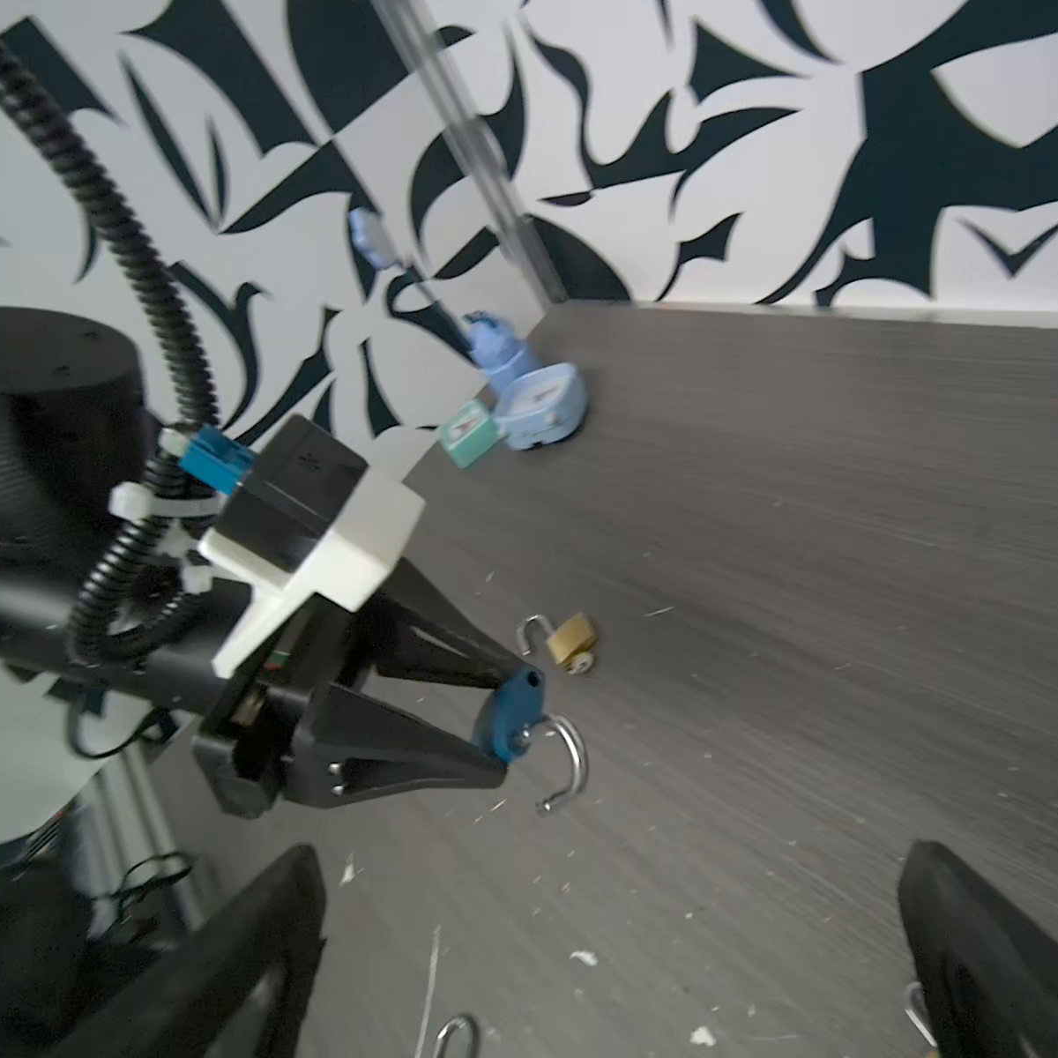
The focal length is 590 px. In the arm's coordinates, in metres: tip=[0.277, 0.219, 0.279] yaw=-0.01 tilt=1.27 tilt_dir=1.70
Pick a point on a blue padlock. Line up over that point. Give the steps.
Blue padlock: pixel (510, 720)
Where the gripper would land: (859, 1048)
Gap right in the picture ~ -0.088 m
Gap up in the picture ~ 0.088 m
Picture right, in the arm's axes = (cos(yaw), sin(yaw)) = (cos(-0.01), sin(-0.01)) = (1.000, -0.010)
Picture up, in the arm's axes = (-sin(yaw), cos(yaw)) = (0.010, 1.000)
Move = gap right * picture right + gap up * picture up = -0.088 * (1.000, -0.010) + 0.088 * (0.010, 1.000) = (-0.087, 0.089) m
New position = tip + move = (0.277, 0.219) + (-0.087, 0.089) = (0.190, 0.308) m
Distance to move = sqrt((-0.087)**2 + 0.089**2) = 0.124 m
Lined up to begin with (within 0.02 m)? 0.124 >= 0.02, so no
